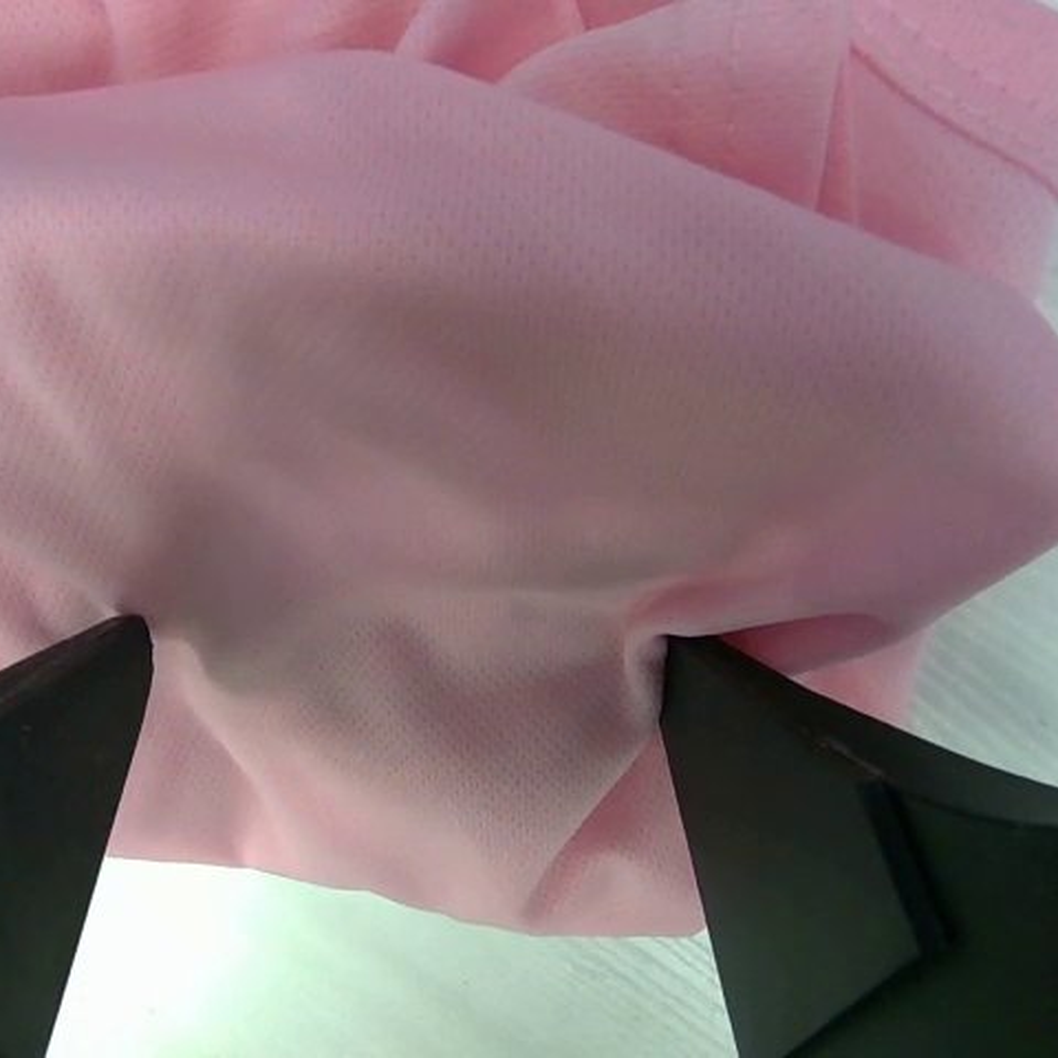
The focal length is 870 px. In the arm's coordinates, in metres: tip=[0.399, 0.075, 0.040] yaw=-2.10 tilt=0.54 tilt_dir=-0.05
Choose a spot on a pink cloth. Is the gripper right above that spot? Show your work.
Pink cloth: pixel (424, 384)
Spot straight below the gripper: (400, 640)
Offset right in the image ≈ 0.011 m
Offset up in the image ≈ 0.049 m
Image right, in the arm's axes = (cos(yaw), sin(yaw)) = (cos(-2.10), sin(-2.10)) = (-0.505, -0.863)
Image up, in the arm's axes = (-sin(yaw), cos(yaw)) = (0.863, -0.505)
Move = offset right × image right + offset up × image up = 0.011 × (-0.505, -0.863) + 0.049 × (0.863, -0.505) = (0.037, -0.034) m
New position = tip + move = (0.399, 0.075) + (0.037, -0.034) = (0.436, 0.041) m
Distance to move = √(0.037² + (-0.034)²) = 0.050 m
Lined up (within 0.02 m)? 0.050 ≥ 0.02, so no
